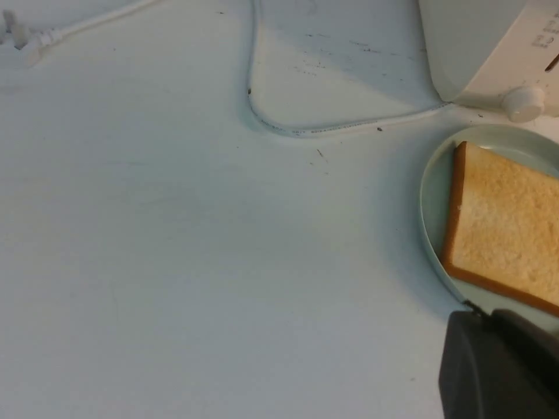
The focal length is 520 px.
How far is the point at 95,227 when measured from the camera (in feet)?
1.139

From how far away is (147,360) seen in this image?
12.43 inches

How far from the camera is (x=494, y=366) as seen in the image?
0.304 feet

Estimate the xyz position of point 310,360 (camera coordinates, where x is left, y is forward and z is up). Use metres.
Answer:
(-0.020, 0.338, -0.098)

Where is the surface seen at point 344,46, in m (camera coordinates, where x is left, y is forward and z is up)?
(-0.058, 0.477, 0.147)

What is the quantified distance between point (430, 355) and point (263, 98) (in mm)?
233

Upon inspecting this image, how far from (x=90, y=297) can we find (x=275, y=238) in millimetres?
128

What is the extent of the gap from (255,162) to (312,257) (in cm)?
8.6

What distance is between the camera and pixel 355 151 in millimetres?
426

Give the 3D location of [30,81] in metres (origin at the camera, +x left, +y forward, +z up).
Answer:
(0.182, 0.387, 0.093)

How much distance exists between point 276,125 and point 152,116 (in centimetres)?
9.5

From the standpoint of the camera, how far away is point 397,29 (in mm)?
504

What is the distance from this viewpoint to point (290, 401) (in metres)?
0.324

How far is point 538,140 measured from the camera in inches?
17.94

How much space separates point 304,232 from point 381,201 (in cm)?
7.1

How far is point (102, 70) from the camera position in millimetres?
406

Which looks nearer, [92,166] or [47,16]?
[92,166]

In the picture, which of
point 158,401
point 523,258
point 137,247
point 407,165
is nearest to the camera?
point 158,401

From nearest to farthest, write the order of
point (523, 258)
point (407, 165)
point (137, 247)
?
point (137, 247), point (523, 258), point (407, 165)

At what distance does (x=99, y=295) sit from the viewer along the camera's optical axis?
327 mm

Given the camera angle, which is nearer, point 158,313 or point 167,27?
point 158,313

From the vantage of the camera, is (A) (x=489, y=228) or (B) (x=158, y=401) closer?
(B) (x=158, y=401)

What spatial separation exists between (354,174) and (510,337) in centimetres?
31.8
